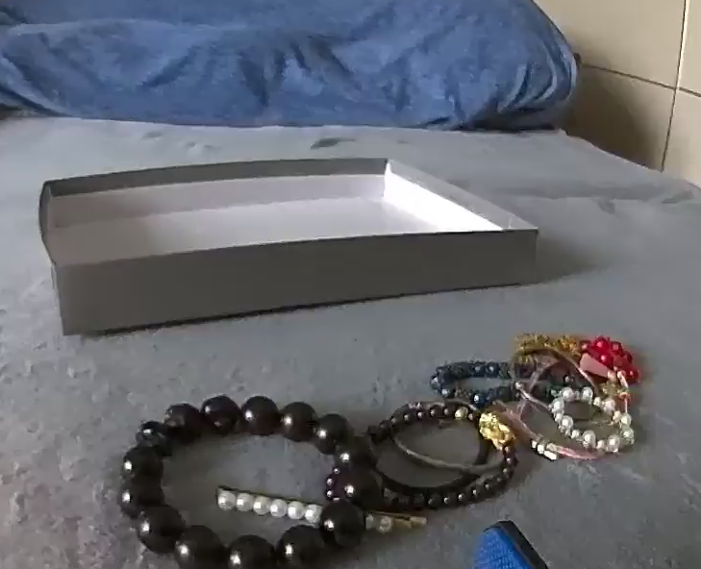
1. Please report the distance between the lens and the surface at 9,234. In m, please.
0.379 m.
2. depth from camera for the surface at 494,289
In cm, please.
37.0 cm.
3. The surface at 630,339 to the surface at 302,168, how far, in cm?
28.6 cm.
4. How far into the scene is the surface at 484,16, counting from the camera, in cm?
110.1 cm.
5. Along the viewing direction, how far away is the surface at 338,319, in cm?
30.6 cm.
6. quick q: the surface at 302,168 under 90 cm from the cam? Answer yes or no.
Yes.
